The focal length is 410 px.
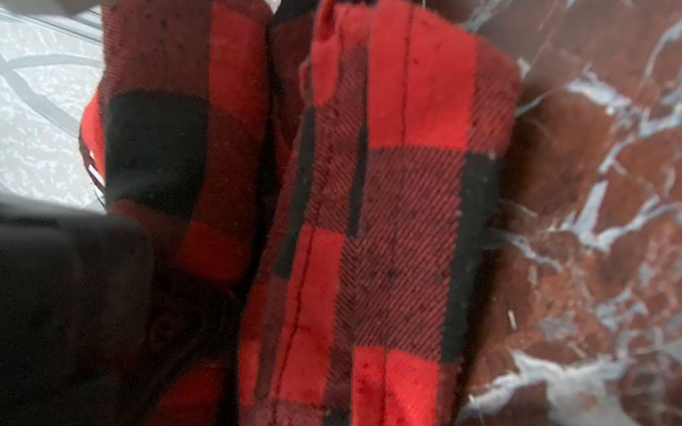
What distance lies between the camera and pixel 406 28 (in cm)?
8.9

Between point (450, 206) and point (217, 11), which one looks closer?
point (450, 206)

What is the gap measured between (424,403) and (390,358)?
12 mm

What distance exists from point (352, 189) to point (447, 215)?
2.4 centimetres

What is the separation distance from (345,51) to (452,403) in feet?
0.258

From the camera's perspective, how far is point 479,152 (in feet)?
0.274

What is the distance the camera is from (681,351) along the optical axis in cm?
5.4

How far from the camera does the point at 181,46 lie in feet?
0.480

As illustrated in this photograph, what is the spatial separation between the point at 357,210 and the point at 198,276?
64mm

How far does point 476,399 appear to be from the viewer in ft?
0.284

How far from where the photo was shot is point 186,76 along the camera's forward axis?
0.145 meters

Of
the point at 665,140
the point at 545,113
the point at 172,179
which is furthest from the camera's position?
the point at 172,179

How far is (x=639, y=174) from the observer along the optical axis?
65mm

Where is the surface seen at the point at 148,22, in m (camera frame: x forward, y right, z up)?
(0.145, -0.059, 0.055)

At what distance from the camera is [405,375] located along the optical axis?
0.290 ft

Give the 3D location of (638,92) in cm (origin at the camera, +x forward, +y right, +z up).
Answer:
(6.8, 5.2, 2.0)

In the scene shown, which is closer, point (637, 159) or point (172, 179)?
point (637, 159)

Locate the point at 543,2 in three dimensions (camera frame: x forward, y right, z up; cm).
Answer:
(9.0, 4.6, 4.4)

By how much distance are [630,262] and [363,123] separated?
0.061 metres

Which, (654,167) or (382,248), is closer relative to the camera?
(654,167)

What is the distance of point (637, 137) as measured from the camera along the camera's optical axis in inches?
2.61

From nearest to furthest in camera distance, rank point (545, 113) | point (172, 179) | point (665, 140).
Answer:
1. point (665, 140)
2. point (545, 113)
3. point (172, 179)
